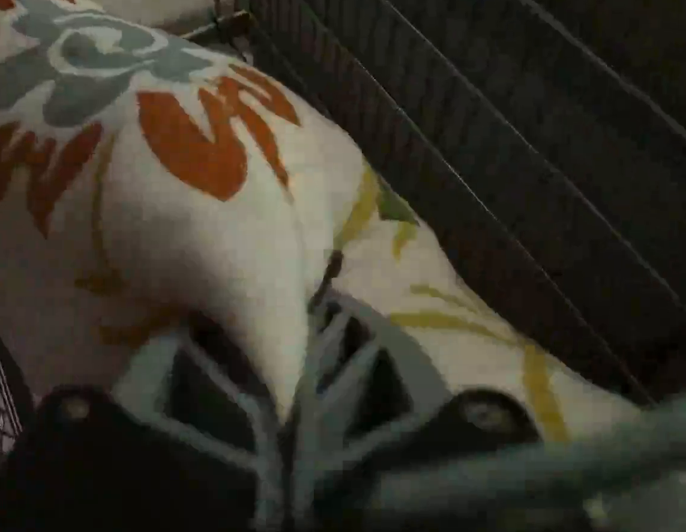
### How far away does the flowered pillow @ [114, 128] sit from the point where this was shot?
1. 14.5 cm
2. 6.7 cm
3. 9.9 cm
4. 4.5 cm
3

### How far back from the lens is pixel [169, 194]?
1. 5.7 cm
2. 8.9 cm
2

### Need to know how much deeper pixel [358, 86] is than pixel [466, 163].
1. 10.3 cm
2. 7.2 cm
2

